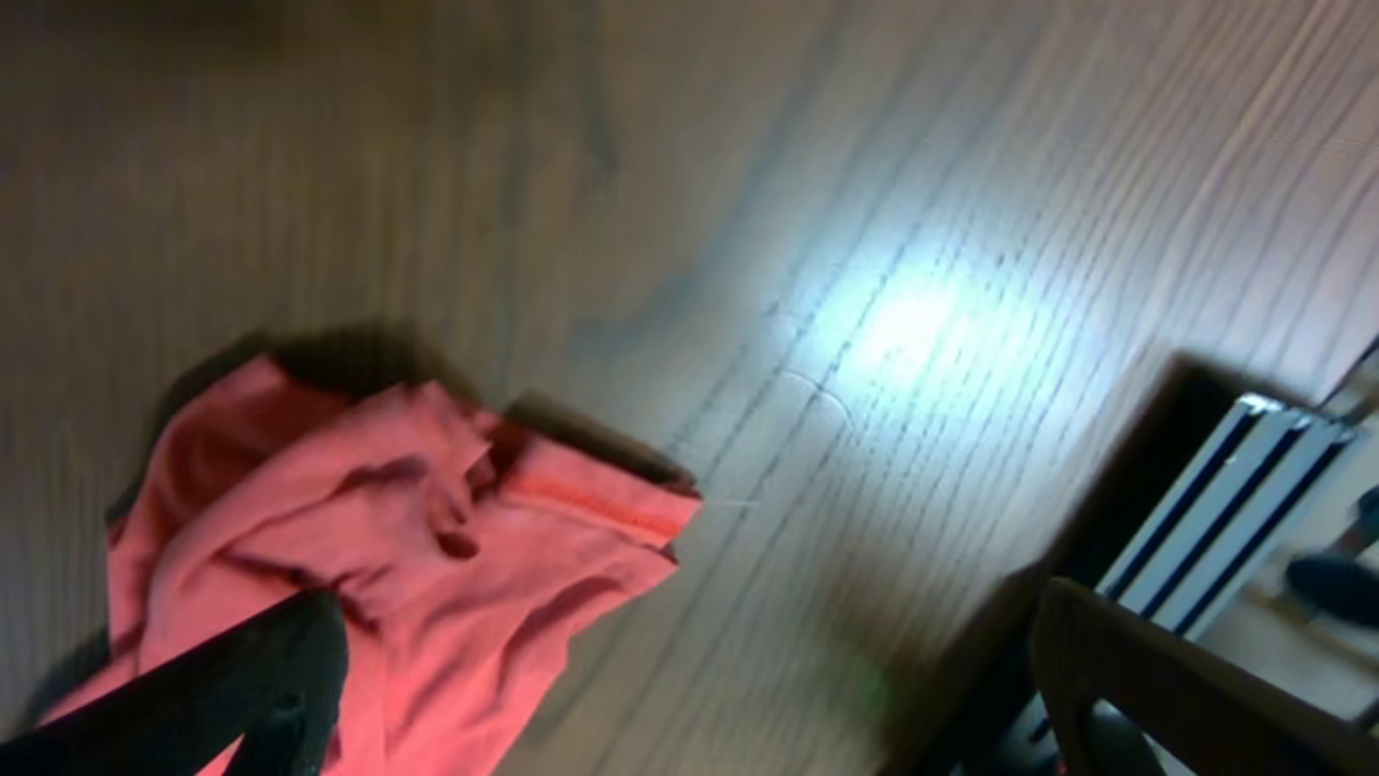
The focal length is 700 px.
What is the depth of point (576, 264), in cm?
19.8
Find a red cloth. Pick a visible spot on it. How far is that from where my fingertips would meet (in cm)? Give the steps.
Where the fingertips would meet: at (681, 641), depth ≈ 9.5 cm
Red cloth: at (477, 535), depth ≈ 21.6 cm
Forward = object depth - fingertip depth = 21.6 - 9.5 = 12.1 cm
Right of the fingertips ≈ -6.3 cm
Down from the fingertips ≈ 1.2 cm
Distance = √(forward² + right² + down²) = √(12.1² + (-6.3)² + 1.2²) = 13.7 cm
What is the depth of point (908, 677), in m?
0.293
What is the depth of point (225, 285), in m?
0.189
